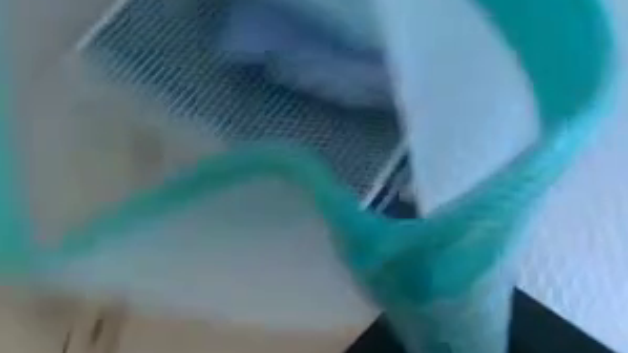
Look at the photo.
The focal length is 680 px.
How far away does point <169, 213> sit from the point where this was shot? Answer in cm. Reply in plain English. Around 19.4 cm.
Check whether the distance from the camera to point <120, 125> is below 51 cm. Yep.
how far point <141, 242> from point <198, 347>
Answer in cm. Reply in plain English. The distance is about 3.3 cm.
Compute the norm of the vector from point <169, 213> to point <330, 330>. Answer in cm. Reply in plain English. Roughly 5.5 cm in a straight line.
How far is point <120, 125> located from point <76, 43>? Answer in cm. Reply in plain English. roughly 3.0 cm
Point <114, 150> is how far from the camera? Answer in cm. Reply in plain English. Roughly 20.2 cm.
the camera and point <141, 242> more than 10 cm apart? Yep.
